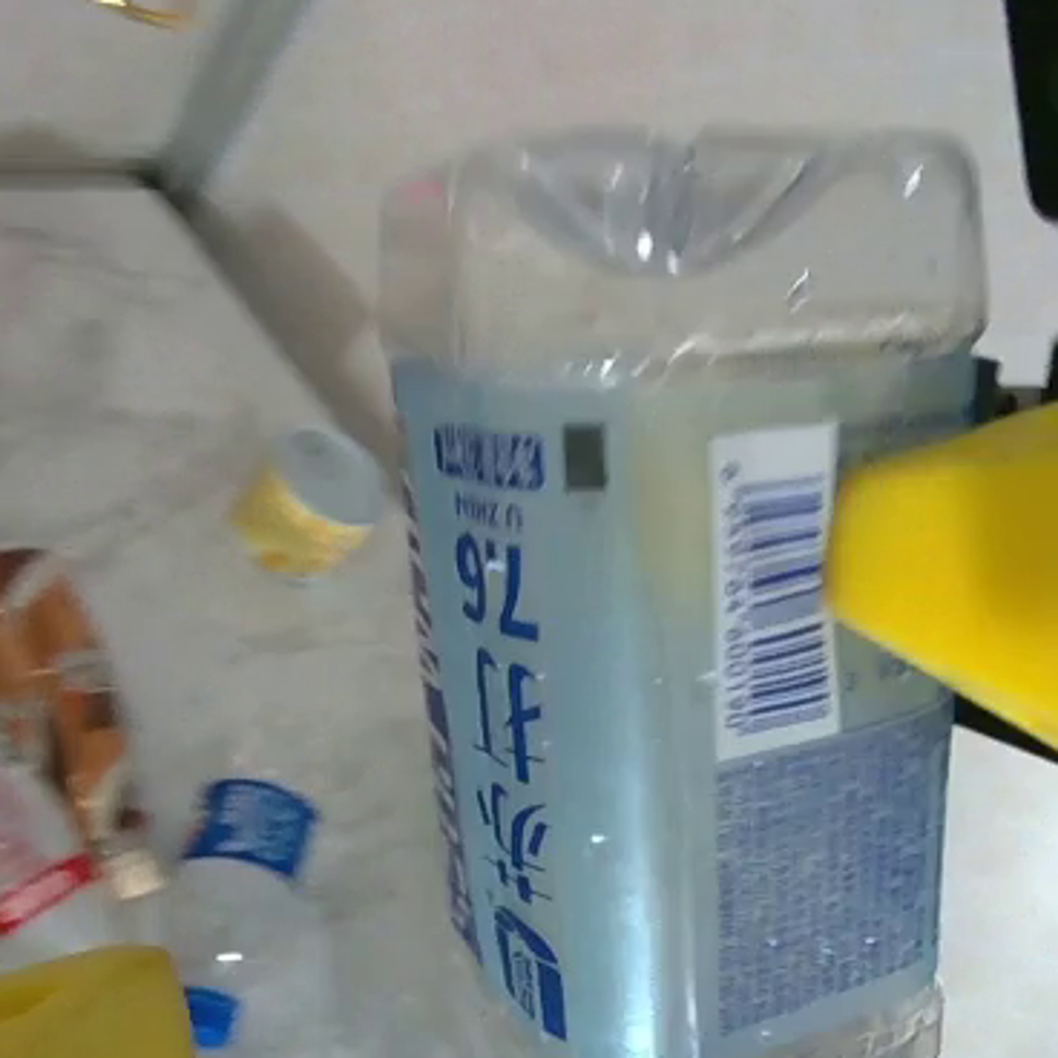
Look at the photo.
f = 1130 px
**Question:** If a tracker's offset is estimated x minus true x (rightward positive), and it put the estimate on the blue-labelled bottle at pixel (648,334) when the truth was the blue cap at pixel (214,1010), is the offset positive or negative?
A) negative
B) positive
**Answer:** B

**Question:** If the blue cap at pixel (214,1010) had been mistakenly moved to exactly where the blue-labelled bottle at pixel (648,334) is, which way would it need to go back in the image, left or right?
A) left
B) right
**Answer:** A

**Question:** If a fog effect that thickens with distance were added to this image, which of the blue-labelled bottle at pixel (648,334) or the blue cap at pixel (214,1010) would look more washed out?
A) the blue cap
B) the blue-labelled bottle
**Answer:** A

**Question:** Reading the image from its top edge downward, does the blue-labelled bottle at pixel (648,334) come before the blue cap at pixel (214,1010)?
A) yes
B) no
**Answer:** A

